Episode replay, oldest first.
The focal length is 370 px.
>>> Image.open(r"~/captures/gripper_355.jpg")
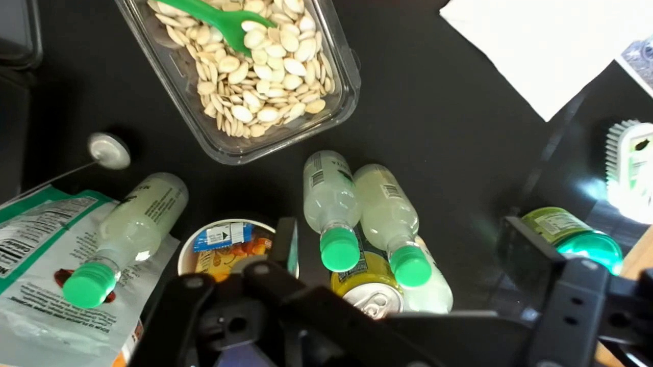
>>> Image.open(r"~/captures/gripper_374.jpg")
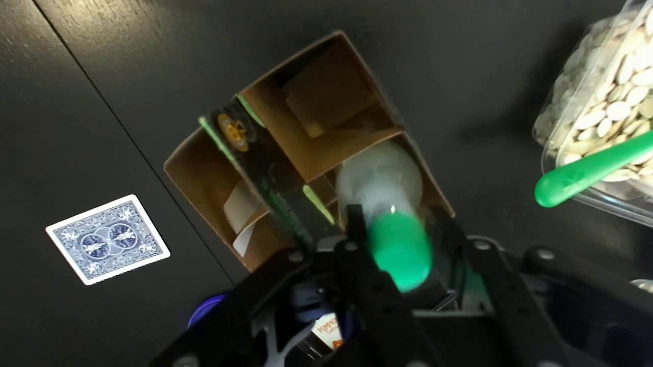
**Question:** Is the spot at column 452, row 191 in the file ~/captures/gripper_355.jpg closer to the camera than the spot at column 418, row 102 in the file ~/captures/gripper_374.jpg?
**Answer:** no

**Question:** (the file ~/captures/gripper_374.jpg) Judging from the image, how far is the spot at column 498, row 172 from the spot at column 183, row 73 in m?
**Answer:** 0.264m

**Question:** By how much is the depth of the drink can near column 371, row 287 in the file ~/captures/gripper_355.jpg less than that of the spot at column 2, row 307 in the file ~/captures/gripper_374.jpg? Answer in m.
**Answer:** 0.083m

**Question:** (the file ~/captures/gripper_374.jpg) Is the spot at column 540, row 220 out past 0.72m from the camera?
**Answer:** no

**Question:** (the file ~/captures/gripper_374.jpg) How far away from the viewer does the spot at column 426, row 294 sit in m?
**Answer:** 0.352m

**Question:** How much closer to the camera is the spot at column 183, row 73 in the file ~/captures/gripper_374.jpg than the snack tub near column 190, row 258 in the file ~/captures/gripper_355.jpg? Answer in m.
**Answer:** 0.064m

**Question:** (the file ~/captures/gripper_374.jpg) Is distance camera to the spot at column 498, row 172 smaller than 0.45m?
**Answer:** yes

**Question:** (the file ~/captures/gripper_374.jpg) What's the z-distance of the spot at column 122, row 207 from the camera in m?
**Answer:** 0.325m

